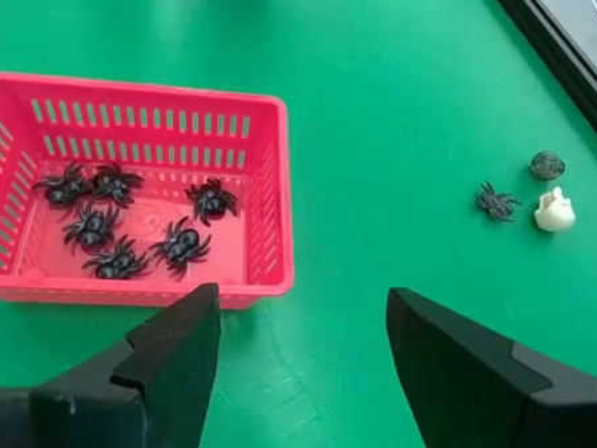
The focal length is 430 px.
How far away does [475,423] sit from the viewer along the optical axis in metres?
0.07

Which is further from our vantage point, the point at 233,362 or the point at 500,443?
the point at 233,362

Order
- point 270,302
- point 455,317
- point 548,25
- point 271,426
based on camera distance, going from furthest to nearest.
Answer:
1. point 548,25
2. point 270,302
3. point 271,426
4. point 455,317

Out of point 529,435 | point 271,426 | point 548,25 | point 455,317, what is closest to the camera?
point 529,435

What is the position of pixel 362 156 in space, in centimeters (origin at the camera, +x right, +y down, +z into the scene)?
(4.4, -4.7, 30.5)

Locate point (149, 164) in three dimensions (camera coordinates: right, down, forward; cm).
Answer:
(-9.0, -3.6, 25.3)

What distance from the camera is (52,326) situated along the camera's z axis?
0.20 m

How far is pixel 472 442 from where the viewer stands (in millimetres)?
71

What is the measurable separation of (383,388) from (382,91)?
22.6 cm

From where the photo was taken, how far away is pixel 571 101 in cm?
38.5

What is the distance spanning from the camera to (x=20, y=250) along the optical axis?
8.52 inches

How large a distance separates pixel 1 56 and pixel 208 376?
0.31 meters

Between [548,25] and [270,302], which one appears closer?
[270,302]

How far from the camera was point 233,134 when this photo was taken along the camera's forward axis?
245 millimetres

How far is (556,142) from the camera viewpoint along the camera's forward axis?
35.2cm

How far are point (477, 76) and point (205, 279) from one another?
29.5cm

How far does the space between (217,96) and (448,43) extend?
26.2 cm

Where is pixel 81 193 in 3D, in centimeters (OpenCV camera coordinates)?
(-12.4, -1.8, 23.8)

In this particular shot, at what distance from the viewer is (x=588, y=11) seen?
2.15m

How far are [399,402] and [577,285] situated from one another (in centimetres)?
14.8

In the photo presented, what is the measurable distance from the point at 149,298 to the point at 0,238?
8.5 centimetres

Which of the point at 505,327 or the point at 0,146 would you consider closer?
the point at 0,146

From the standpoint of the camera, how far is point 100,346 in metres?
0.20
